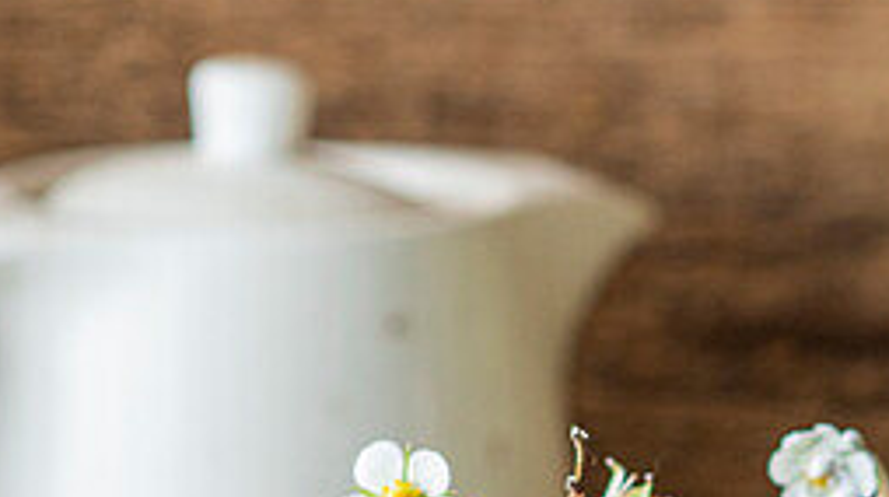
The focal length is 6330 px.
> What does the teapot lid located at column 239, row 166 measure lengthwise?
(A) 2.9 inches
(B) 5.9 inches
A
